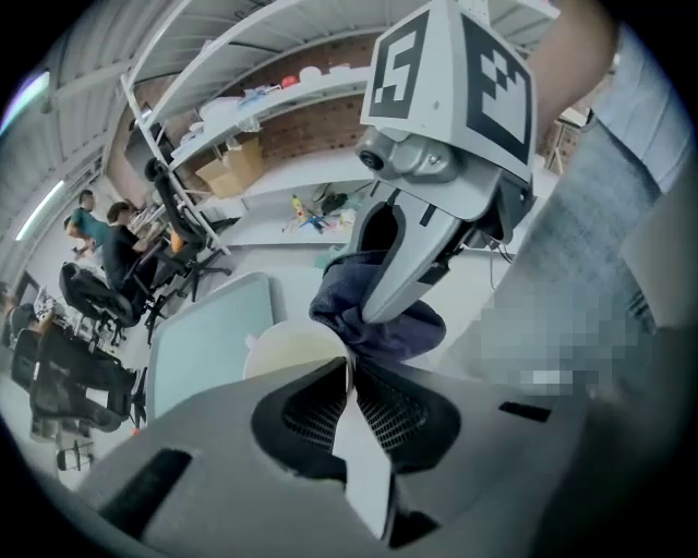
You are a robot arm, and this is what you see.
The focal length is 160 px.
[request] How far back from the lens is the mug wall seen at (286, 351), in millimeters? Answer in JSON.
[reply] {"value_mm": 135}
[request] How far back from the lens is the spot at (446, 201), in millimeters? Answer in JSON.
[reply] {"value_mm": 66}
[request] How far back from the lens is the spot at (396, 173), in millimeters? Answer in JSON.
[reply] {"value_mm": 91}
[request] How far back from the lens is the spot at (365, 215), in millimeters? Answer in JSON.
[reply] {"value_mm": 130}
